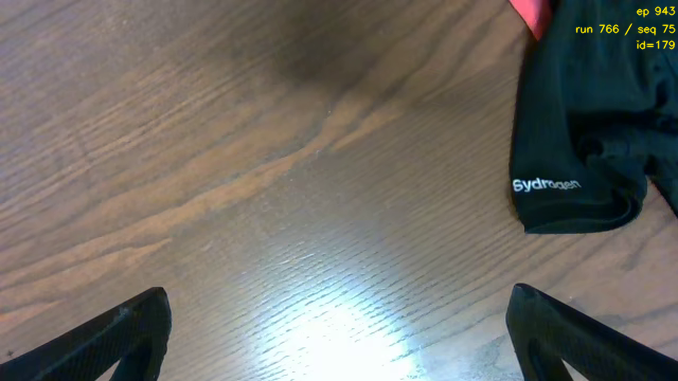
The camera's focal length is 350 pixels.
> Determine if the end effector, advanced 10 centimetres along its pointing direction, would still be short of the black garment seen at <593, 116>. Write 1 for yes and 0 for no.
1
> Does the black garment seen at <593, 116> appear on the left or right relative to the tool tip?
right
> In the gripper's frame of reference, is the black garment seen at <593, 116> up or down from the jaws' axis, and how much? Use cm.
1.8 centimetres up
